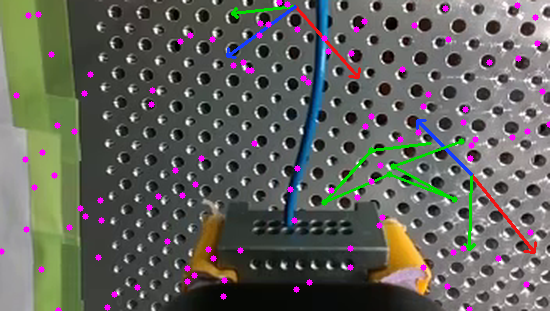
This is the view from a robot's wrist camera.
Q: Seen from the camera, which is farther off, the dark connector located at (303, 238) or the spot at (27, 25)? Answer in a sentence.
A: Comparing the dark connector located at (303, 238) with the spot at (27, 25), the object at greater depth is the spot at (27, 25).
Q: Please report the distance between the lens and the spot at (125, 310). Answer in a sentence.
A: Measured from the camera, the spot at (125, 310) is 37.9 centimetres away.
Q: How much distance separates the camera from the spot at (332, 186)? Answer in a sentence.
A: The spot at (332, 186) sits 32.8 centimetres from the camera.
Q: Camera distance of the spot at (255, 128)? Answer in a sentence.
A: Measured from the camera, the spot at (255, 128) is 32.3 centimetres away.
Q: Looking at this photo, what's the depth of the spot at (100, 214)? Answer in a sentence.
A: Along the camera's viewing axis, the spot at (100, 214) is 36.1 centimetres out.
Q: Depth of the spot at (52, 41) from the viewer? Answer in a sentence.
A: Measured from the camera, the spot at (52, 41) is 33.3 centimetres away.
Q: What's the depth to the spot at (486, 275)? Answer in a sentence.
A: In this image, the depth of the spot at (486, 275) is roughly 32.0 centimetres.
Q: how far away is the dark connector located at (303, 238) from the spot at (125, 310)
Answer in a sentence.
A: A string stretched from the spot at (125, 310) to the dark connector located at (303, 238) would measure 31.4 centimetres.
